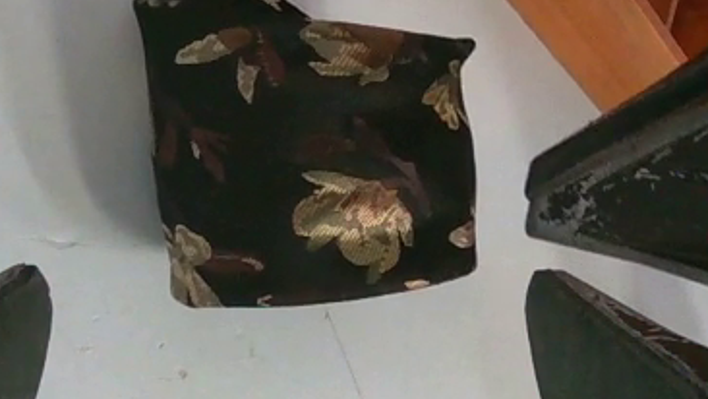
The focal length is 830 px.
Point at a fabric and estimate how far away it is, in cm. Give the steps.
Location: (314, 161)
Opposite edges: (152, 154), (465, 115)
Apparent size = √((465 - 152)² + (154 - 115)²) = 315 px
Physical size ≈ 7.8 cm
Depth = focal length × physical size / apparent size = 830 × 7.8 / 315 = 20.6 cm
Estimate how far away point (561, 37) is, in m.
0.342
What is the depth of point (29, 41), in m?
0.209
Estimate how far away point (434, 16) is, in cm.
30.8
